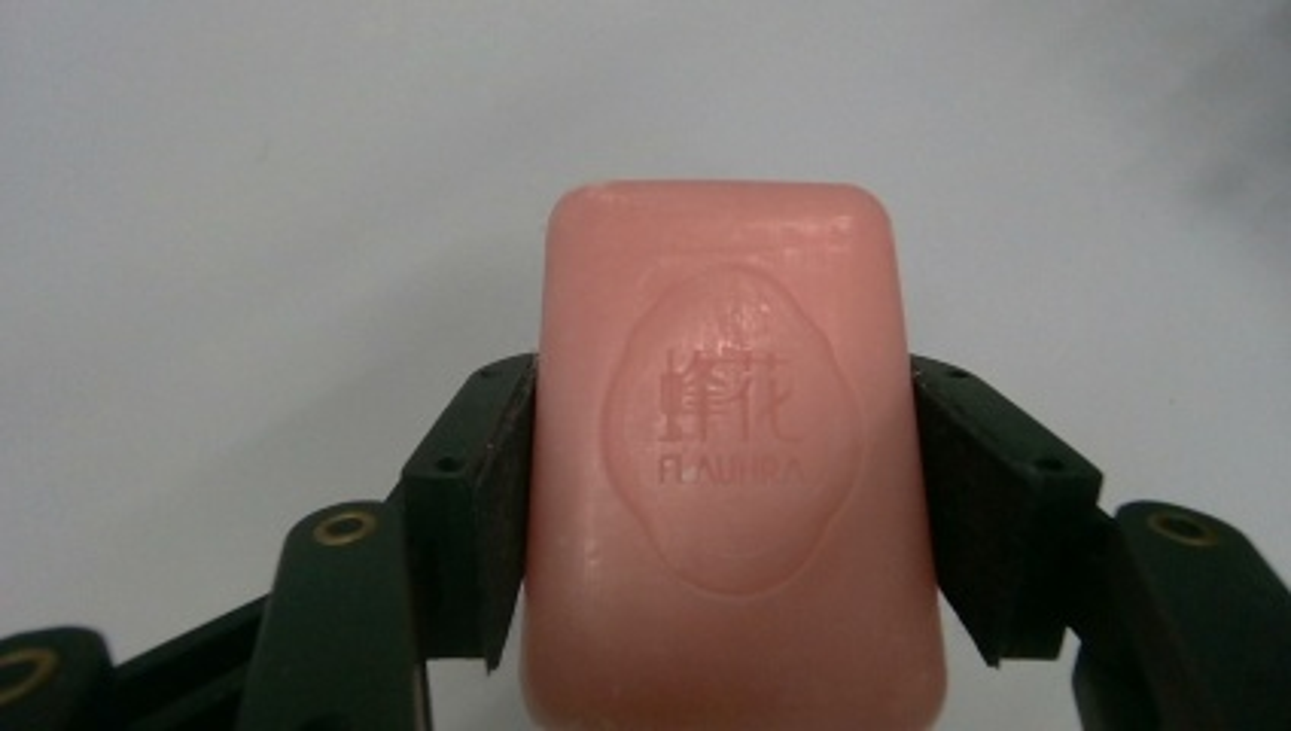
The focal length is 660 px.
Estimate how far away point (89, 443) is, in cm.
14.9
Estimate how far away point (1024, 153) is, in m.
0.20
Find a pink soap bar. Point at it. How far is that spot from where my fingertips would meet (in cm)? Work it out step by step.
Where the fingertips would meet: at (702, 409), depth ≈ 11.4 cm
Pink soap bar: at (732, 586), depth ≈ 7.5 cm
Ahead = object depth - fingertip depth = 7.5 - 11.4 = -3.9 cm
Right of the fingertips ≈ 0.0 cm
Down from the fingertips ≈ 1.8 cm
Total distance = √(ahead² + right² + down²) = √((-3.9)² + 0.0² + 1.8²) = 4.3 cm
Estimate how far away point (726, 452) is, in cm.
7.9
